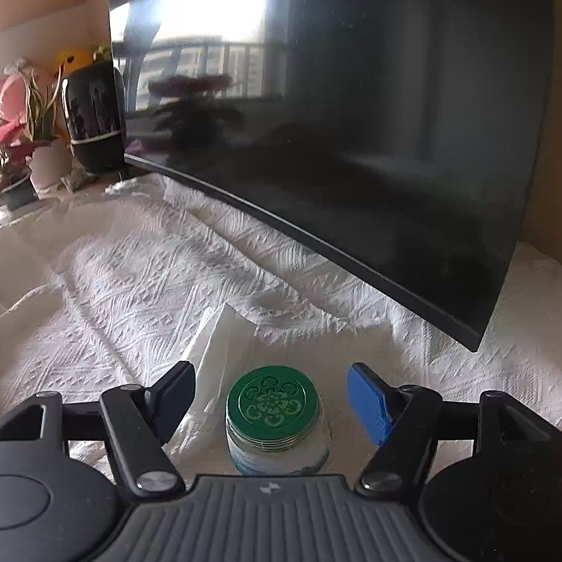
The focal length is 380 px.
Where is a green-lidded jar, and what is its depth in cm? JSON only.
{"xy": [277, 426], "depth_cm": 24.9}
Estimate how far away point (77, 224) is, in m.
0.62
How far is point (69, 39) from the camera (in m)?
1.35
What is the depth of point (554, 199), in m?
0.28
